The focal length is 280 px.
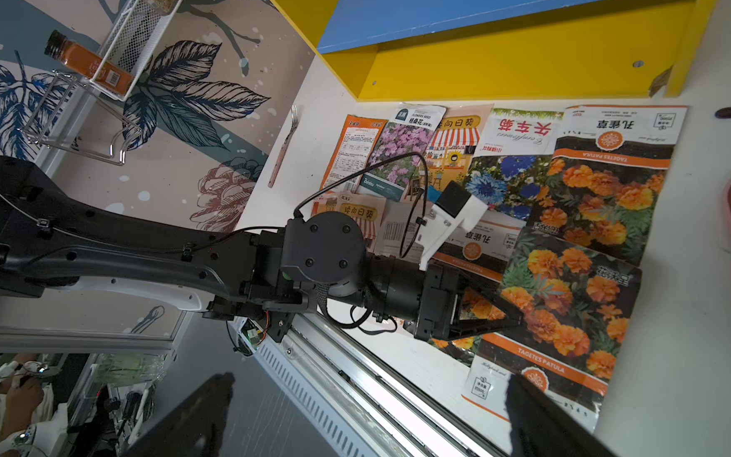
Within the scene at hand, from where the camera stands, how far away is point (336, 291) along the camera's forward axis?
249 millimetres

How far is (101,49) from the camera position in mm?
546

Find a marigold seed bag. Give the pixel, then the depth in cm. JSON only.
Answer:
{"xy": [570, 310], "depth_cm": 27.5}

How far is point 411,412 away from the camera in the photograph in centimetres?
36.9

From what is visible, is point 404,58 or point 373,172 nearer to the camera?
point 373,172

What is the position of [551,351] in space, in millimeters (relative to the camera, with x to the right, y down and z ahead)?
(180, 111, 271)

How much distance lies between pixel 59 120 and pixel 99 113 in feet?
0.256

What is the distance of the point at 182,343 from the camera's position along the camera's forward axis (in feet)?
2.394

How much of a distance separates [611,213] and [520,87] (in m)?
0.212

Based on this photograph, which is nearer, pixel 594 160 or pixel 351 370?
pixel 594 160

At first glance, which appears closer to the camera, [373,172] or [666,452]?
[666,452]

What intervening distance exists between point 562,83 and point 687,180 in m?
0.178

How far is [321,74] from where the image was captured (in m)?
0.763

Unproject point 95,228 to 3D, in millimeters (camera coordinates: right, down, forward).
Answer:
(-222, 0, 228)

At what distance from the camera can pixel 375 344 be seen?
16.88 inches

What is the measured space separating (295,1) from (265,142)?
0.431 meters

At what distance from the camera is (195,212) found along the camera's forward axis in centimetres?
75.5

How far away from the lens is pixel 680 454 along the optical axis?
23.8 cm
